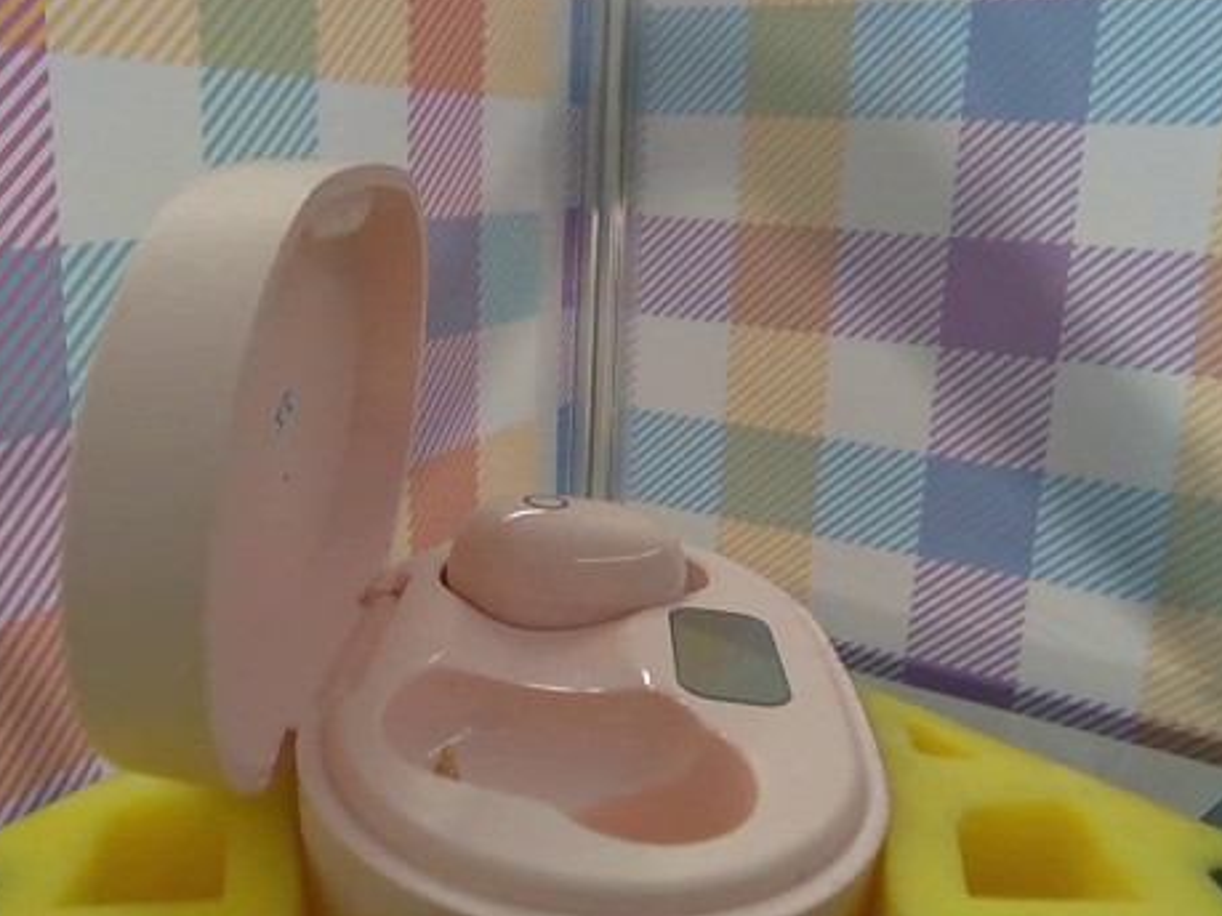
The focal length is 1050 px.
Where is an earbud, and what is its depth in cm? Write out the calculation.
Position in the image: (549, 563)
Edge pixels: (448, 563), (685, 563)
Size in the image = 685 − 448 = 237 px
Real size ≈ 2.0 cm
Distance = focal length × real size ÷ size in the image = 1050 × 2.0 ÷ 237 = 8.9 cm
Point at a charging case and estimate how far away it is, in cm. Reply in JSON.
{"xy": [632, 805], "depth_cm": 6.6}
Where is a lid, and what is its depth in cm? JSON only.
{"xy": [275, 251], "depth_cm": 5.5}
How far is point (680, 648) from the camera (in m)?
0.08
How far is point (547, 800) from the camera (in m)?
0.07
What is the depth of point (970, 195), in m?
0.80
